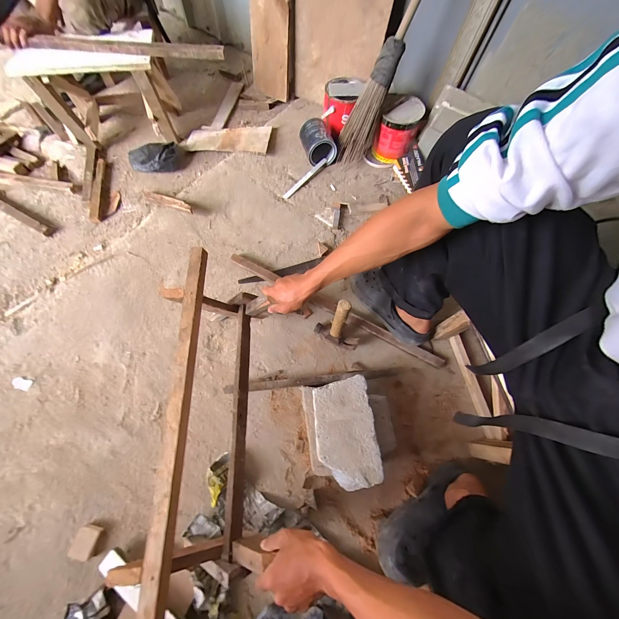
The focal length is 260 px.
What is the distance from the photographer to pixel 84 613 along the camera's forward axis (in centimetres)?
49.5

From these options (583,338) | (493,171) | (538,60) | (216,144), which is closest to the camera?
(493,171)

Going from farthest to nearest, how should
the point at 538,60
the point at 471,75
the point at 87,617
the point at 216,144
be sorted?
the point at 216,144 > the point at 471,75 > the point at 538,60 > the point at 87,617

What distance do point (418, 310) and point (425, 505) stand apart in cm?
41.0

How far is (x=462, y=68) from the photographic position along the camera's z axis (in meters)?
0.847

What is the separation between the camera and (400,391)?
2.248ft

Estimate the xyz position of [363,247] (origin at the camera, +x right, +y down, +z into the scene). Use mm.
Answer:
(87, -99, 417)

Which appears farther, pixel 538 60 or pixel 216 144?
pixel 216 144

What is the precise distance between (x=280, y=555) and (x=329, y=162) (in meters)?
1.115

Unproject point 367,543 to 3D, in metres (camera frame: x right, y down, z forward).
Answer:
(0.126, 0.507, 0.566)

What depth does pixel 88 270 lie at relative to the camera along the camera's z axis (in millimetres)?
802

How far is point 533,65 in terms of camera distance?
0.699 meters

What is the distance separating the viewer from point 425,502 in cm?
54.2

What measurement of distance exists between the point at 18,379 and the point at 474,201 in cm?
105.9

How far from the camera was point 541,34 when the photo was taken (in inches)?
26.69

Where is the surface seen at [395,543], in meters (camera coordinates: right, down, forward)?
(0.167, 0.458, 0.510)

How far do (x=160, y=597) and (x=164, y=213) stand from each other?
3.144ft

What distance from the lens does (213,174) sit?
96.7 centimetres

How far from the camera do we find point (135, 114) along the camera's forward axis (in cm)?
111.6

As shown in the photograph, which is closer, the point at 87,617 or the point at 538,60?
the point at 87,617

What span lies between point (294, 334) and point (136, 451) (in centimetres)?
47.3

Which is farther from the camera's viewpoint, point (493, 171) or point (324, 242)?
point (324, 242)

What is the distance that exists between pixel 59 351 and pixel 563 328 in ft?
3.564
